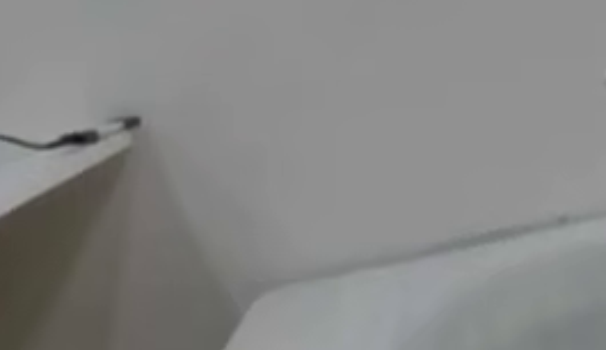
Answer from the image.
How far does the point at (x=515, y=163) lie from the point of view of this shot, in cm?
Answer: It's 75 cm away.
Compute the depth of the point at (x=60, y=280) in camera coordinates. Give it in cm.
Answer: Somewhere near 90 cm.
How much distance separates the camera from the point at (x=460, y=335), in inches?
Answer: About 23 in.
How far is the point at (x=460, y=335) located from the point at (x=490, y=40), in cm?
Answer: About 30 cm.
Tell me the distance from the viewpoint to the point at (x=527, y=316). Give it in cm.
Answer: I'd say 59 cm.
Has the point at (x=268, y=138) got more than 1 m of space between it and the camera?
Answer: No
